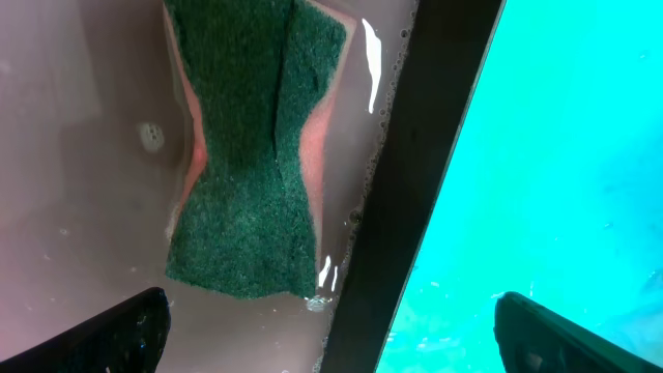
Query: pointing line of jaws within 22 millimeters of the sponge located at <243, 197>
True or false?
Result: false
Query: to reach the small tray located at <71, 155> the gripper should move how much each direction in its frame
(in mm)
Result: 89 left, 32 up, 37 forward
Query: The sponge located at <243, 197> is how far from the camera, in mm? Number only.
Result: 98
